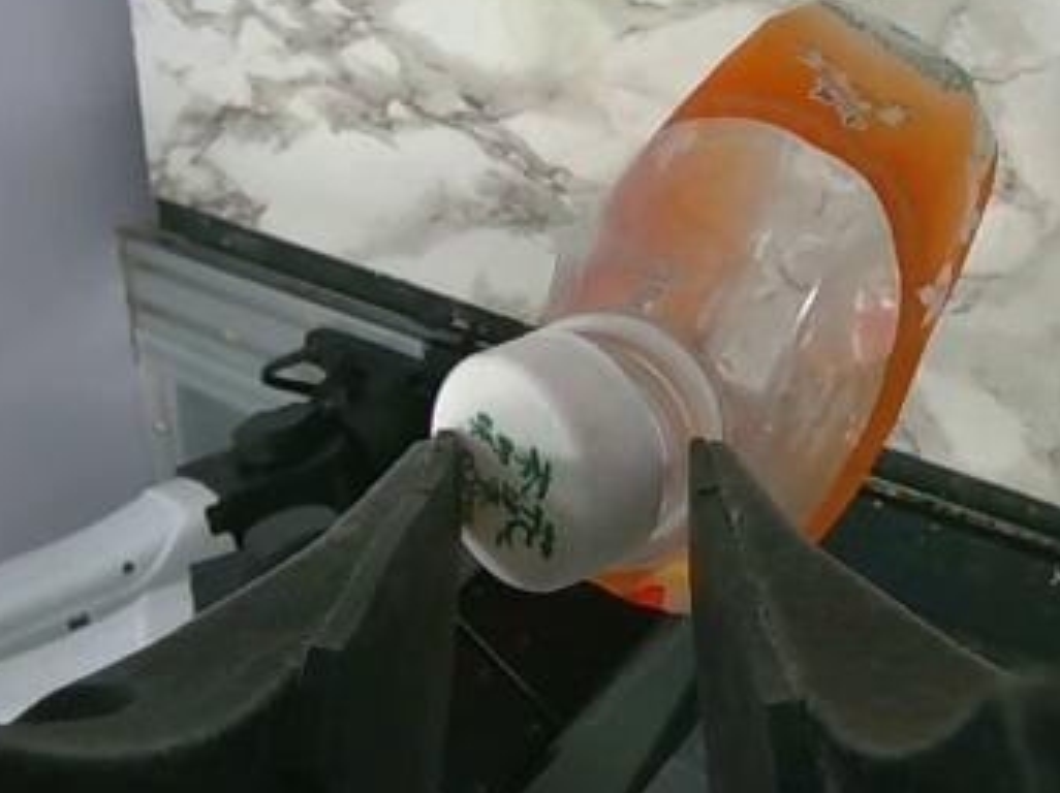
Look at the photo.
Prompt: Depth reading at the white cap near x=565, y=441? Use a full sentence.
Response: The camera sees the white cap near x=565, y=441 at a depth of 14.0 cm.

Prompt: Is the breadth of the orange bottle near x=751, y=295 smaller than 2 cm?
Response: No

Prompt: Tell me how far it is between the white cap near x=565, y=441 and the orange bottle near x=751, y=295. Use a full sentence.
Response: As the crow flies, the white cap near x=565, y=441 to the orange bottle near x=751, y=295 is 4.9 cm.

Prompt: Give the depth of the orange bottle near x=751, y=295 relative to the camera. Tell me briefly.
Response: The orange bottle near x=751, y=295 sits 17.8 cm from the camera.

